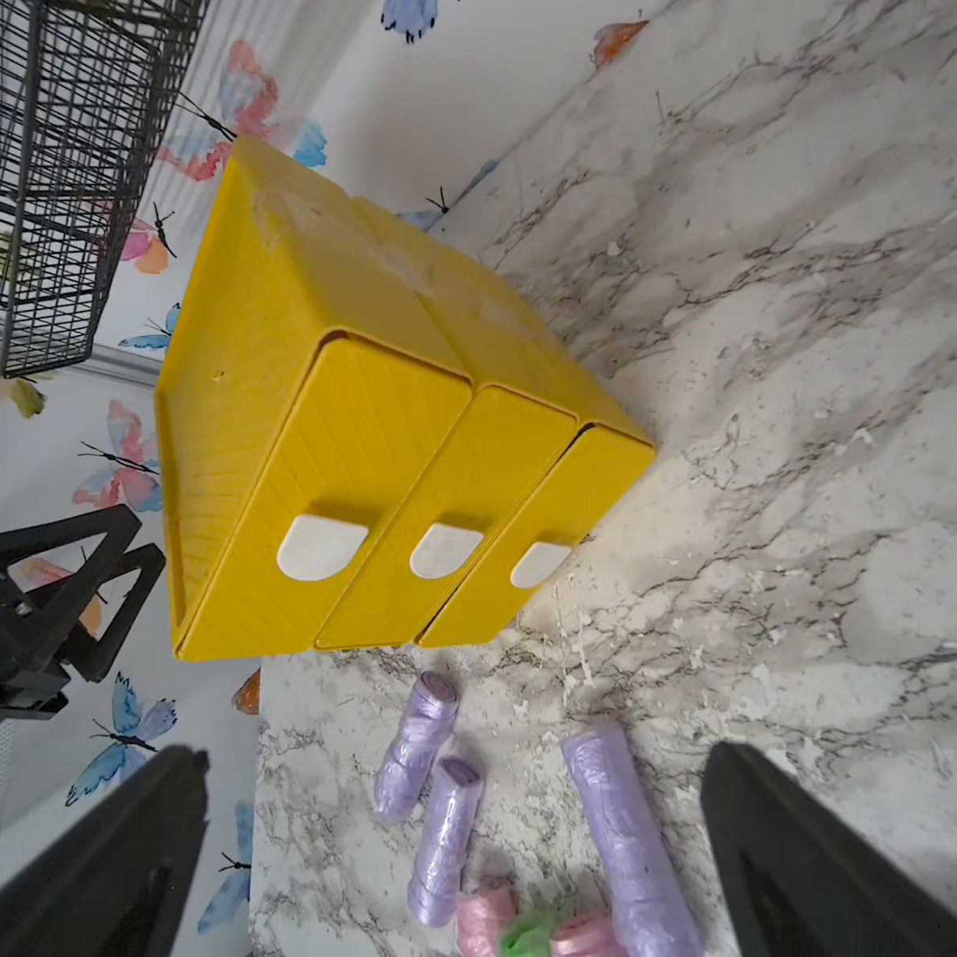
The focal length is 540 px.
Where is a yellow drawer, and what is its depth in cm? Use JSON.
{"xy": [604, 460], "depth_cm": 30.5}
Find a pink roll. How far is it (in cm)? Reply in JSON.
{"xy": [487, 908], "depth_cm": 34.7}
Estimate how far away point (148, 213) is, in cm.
52.6
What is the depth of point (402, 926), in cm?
44.4
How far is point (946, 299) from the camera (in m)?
0.235
